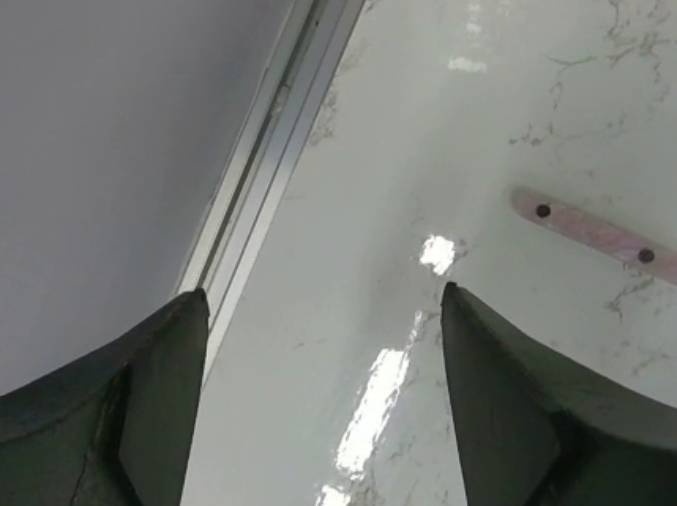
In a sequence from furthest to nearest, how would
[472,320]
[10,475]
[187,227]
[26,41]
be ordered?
1. [187,227]
2. [26,41]
3. [472,320]
4. [10,475]

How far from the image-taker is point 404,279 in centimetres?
29.2

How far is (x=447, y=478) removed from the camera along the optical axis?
288 mm

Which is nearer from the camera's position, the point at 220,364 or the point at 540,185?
the point at 540,185

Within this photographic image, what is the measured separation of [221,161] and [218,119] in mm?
34

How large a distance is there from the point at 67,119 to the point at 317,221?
0.124 m

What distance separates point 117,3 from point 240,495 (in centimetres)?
23.2

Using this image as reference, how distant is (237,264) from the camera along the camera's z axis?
1.089ft

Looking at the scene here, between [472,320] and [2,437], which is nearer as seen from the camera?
[2,437]

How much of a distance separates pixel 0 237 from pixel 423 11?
0.208 metres

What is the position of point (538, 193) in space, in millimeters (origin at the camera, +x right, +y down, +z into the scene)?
(90, -27, 278)

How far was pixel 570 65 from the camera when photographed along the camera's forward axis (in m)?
0.276

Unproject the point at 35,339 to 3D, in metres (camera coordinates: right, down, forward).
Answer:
(-0.130, 0.037, 0.264)

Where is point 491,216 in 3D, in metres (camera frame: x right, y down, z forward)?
(0.070, -0.017, 0.283)

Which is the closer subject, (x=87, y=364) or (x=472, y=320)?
(x=87, y=364)

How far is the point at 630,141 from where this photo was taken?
270 mm

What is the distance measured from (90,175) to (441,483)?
0.206 m

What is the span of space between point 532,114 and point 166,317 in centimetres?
21.3

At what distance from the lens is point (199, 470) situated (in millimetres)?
316

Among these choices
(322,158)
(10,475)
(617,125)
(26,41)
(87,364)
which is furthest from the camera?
(322,158)

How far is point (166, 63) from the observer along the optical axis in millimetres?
268

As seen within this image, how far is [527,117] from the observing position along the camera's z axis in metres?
0.280

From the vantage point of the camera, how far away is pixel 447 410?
0.288 metres
